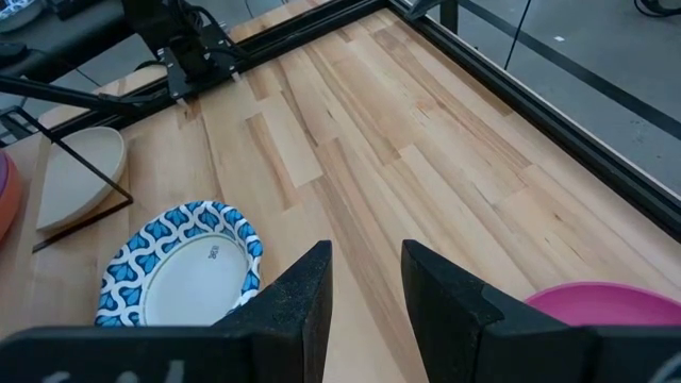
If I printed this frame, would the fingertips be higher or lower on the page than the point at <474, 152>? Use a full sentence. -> The fingertips are lower in the frame.
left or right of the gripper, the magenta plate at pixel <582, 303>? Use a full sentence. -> Relative to the gripper, the magenta plate at pixel <582, 303> is on the right.
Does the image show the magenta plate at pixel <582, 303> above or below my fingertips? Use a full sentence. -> The magenta plate at pixel <582, 303> appears below the fingertips in the image.
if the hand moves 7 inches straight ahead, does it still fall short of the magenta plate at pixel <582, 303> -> No.
